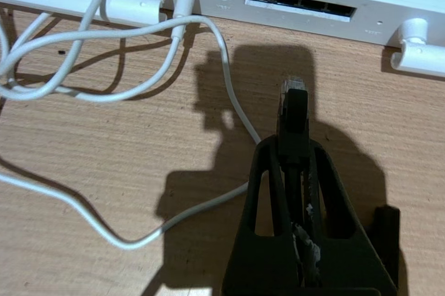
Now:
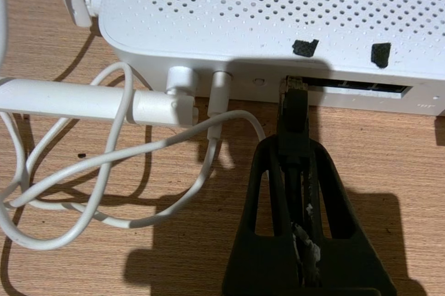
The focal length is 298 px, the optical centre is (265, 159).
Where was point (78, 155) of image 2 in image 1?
[58, 52]
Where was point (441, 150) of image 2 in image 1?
[384, 76]
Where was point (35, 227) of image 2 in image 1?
[19, 109]
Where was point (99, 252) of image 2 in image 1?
[75, 134]
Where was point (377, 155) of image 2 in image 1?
[326, 74]
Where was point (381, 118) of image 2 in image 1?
[334, 43]
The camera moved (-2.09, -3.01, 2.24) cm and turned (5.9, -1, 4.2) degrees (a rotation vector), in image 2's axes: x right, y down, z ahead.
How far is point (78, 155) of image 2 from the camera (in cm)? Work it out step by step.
In image 1: (58, 52)
Lens distortion: small
Without the rotation = (58, 52) rotated by (-5.9, 1, -4.2) degrees = (65, 101)
Shift in y = 101 − 155 = -54 px
Pixels from centre = 101 − 159 = -58 px
Depth = (focal length × move down − pixels from centre × move ahead) ÷ shift = (298 × (-3.01) − (-58) × 2.24) ÷ (-54) = (-896.98 − (-129.92)) ÷ (-54) = -767.06 ÷ (-54) = 14.2 cm
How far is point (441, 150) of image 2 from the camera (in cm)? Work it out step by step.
In image 1: (384, 76)
Lens distortion: small
Without the rotation = (384, 76) rotated by (-5.9, 1, -4.2) degrees = (382, 99)
Shift in x = 382 − 441 = -59 px
Pixels from centre = 382 − 265 = 117 px
Depth = (focal length × move right − pixels from centre × move ahead) ÷ shift = (298 × (-2.09) − 117 × 2.24) ÷ (-59) = (-622.82 − 262.08) ÷ (-59) = -884.9 ÷ (-59) = 15.0 cm
